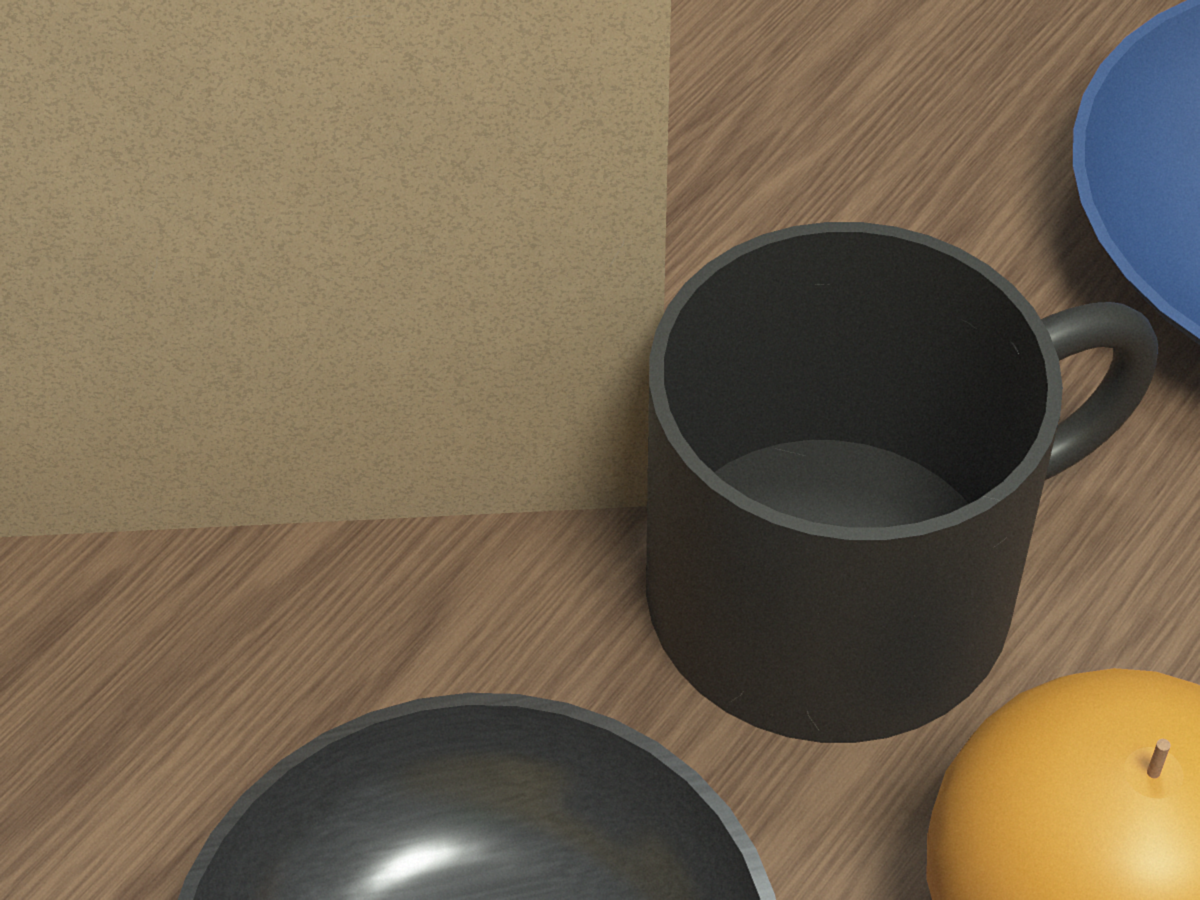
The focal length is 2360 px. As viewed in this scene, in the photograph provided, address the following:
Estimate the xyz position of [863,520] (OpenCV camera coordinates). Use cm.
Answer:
(6.2, 1.7, 55.8)

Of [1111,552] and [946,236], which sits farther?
[946,236]

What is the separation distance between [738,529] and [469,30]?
113mm

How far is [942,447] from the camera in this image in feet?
1.83

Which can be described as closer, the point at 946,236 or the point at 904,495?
the point at 904,495

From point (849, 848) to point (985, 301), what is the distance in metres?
0.12

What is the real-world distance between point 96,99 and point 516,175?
0.274 feet

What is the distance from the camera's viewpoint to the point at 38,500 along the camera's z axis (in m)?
0.55

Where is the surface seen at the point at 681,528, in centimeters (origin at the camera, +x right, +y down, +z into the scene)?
(1.7, 1.6, 49.5)

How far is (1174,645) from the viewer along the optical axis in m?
0.54

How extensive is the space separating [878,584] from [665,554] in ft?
0.18

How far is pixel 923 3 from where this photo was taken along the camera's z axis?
26.56 inches

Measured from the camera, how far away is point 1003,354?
20.28 inches

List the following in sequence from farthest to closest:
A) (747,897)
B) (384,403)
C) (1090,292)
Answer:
(1090,292) > (384,403) > (747,897)

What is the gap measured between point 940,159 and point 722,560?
0.629ft

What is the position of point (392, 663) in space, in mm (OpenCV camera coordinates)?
(-47, 49, 540)

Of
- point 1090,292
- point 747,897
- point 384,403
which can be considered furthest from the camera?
point 1090,292

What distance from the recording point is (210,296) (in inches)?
19.63

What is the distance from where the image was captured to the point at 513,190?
0.48 meters

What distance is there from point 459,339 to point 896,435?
0.12 metres

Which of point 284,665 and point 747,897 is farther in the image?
point 284,665

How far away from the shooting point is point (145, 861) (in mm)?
509

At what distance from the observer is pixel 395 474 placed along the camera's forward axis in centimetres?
55.1
